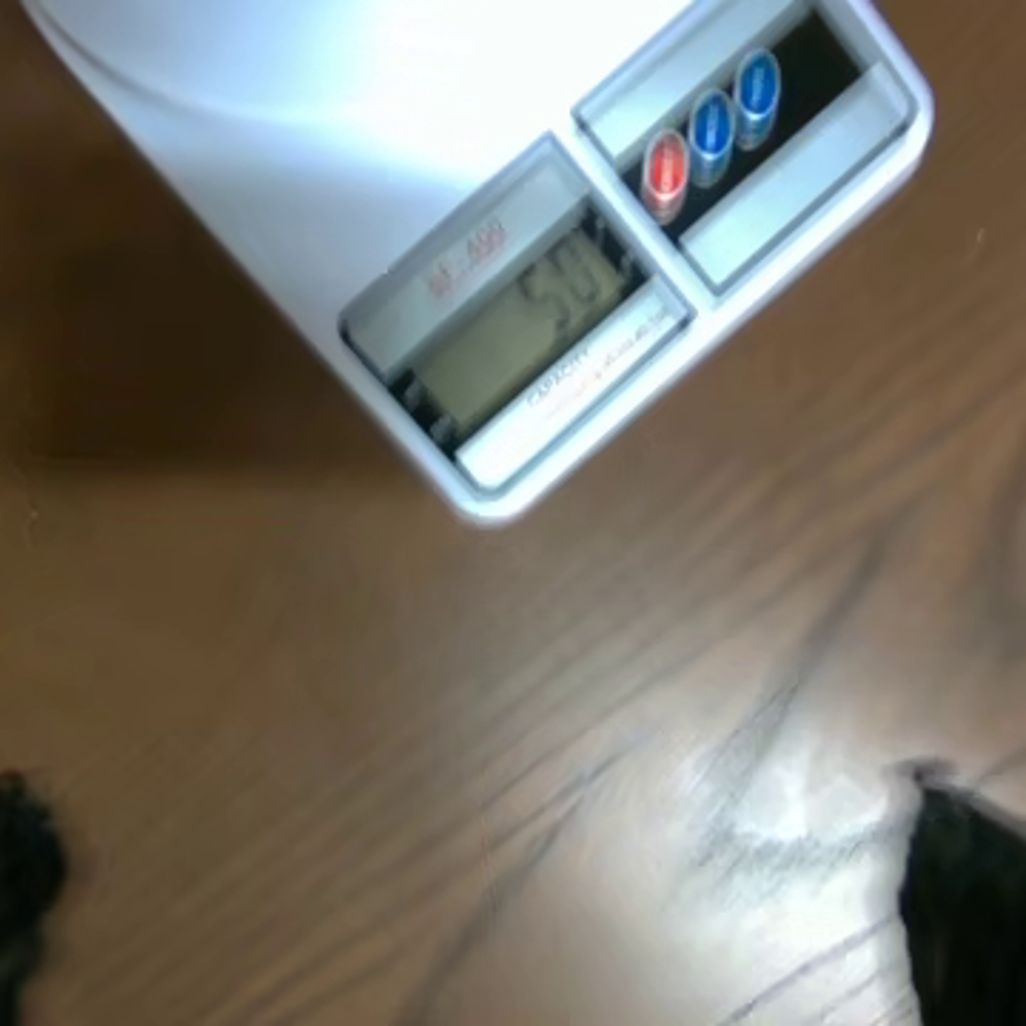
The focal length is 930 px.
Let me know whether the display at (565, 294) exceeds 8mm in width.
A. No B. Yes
B.
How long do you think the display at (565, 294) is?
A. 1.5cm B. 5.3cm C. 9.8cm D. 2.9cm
B.
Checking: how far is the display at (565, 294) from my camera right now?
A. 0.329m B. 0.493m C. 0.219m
C.
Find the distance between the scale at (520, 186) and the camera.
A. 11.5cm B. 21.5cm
B.
